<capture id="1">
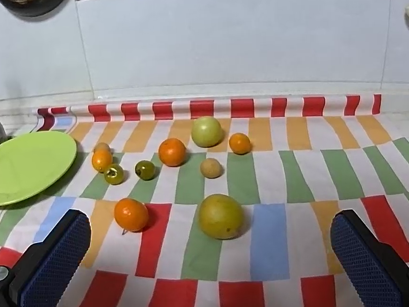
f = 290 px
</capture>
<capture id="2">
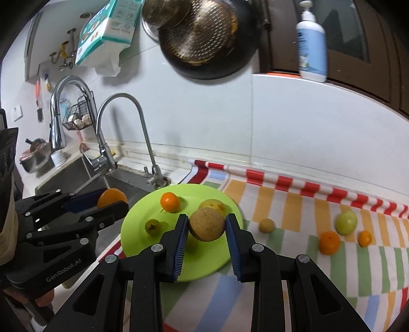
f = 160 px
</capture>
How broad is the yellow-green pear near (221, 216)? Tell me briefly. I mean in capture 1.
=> Width-wise, the yellow-green pear near (221, 216) comes in at 5.0 cm.
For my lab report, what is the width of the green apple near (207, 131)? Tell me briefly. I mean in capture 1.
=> Measured across, the green apple near (207, 131) comes to 5.2 cm.
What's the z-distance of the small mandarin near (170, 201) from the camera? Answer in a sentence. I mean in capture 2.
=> The image puts the small mandarin near (170, 201) at a depth of 28.8 cm.
